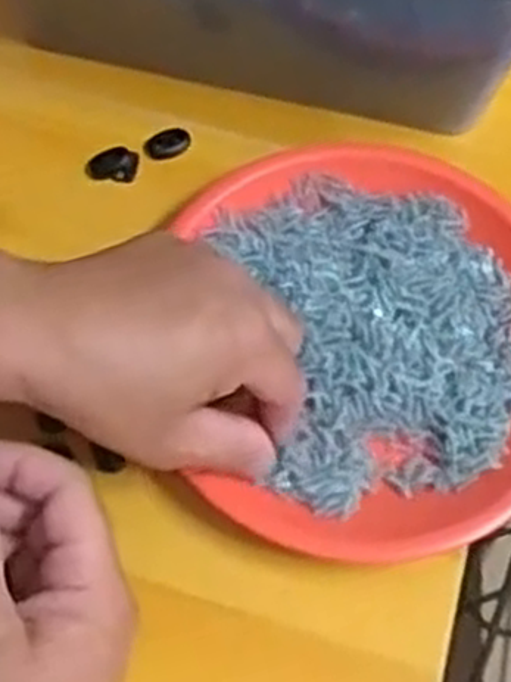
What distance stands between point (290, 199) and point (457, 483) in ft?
0.497

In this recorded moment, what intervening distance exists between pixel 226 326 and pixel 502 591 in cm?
40.2

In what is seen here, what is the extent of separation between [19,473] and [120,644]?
71 millimetres

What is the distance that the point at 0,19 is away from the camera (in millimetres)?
611

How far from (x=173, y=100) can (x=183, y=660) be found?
0.876 ft

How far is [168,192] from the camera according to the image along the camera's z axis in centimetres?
56.1

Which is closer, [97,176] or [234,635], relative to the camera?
[234,635]

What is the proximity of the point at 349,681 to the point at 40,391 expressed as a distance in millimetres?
172

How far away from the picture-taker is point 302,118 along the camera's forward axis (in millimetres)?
571

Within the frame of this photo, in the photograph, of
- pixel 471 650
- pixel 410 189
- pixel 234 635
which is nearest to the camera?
pixel 234 635

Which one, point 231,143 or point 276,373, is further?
point 231,143

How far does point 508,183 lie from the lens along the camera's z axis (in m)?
0.577

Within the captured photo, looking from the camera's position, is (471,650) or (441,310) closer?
(441,310)

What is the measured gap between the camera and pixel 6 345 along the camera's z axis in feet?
1.337

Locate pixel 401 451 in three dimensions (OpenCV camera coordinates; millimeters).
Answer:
(64, 47, 504)

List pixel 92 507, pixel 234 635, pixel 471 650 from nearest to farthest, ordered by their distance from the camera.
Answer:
pixel 92 507 < pixel 234 635 < pixel 471 650

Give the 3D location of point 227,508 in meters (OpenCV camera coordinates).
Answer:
(-0.011, 0.067, 0.471)

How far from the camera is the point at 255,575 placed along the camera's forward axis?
0.488 metres

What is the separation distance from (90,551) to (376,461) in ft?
0.465

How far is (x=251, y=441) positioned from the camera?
0.463m

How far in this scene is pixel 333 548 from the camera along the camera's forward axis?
47.1 centimetres

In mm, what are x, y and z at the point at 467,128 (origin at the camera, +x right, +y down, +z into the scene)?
(110, -109, 570)

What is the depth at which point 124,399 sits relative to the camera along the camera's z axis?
422 mm
